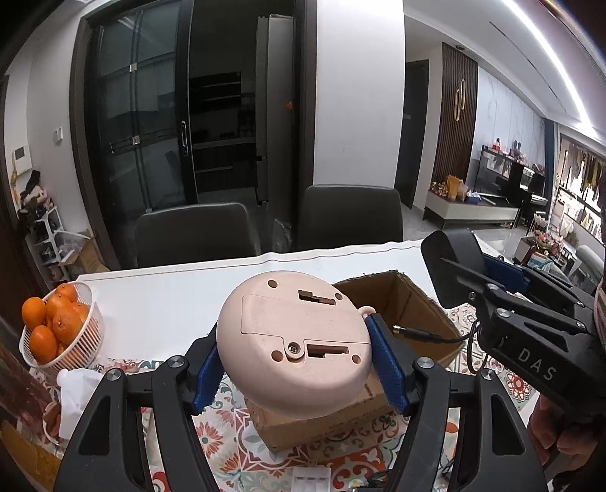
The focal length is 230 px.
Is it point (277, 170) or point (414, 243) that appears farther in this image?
point (277, 170)

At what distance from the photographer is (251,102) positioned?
2.618 meters

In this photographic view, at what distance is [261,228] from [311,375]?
181.6 cm

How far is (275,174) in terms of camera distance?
1.503 metres

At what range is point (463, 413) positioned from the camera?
0.184 ft

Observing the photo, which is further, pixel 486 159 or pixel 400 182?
pixel 400 182

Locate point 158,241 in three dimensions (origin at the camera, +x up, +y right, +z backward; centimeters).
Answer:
(4.6, -40.7, -58.2)

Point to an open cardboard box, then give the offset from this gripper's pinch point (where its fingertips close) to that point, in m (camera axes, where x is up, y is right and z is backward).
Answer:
(412, 307), offset (-0.030, 0.146, -0.142)

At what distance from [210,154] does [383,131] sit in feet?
7.783

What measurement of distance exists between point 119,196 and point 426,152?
3.113 meters

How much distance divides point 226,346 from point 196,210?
1.987 ft

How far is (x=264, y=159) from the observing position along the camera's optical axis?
144.9cm

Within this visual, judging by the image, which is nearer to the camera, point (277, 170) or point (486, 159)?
point (277, 170)

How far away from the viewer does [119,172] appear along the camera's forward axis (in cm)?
110.3

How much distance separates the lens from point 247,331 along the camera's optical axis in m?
0.076

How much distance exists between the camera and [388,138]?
4.205 feet

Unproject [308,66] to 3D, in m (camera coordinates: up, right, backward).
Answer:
(1.030, 0.042, -0.943)

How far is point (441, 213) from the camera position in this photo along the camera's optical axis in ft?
7.379

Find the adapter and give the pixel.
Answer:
[310,479]
